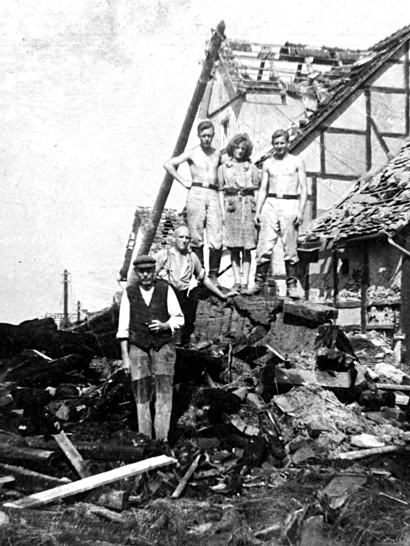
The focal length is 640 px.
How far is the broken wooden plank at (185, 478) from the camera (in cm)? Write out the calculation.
Edges: (200, 453), (173, 498)
True span ≈ 43.2 cm
Apparent span = √((200 - 173)² + (498 - 453)²) = 52 px
Depth = focal length × true span / apparent span = 640 × 43.2 / 52 = 531.7 cm
